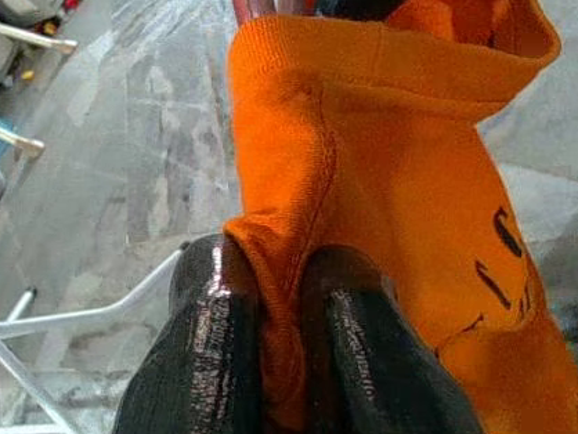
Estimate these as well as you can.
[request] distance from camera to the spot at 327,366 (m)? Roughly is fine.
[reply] 0.07 metres.
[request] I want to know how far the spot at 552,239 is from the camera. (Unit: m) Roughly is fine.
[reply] 0.85 metres.
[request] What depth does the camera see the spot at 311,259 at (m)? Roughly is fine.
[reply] 0.08 metres.
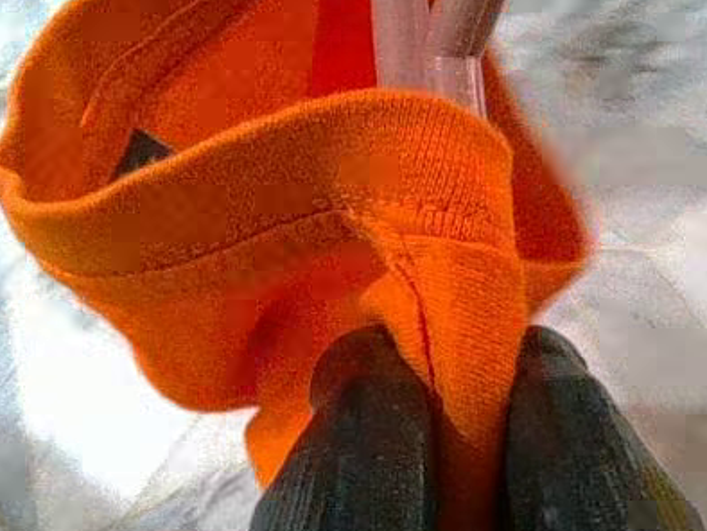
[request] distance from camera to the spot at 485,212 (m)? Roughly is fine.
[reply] 0.07 metres.
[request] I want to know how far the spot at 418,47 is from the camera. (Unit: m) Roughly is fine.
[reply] 0.09 metres.
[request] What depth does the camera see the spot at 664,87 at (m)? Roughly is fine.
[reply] 0.98 metres.
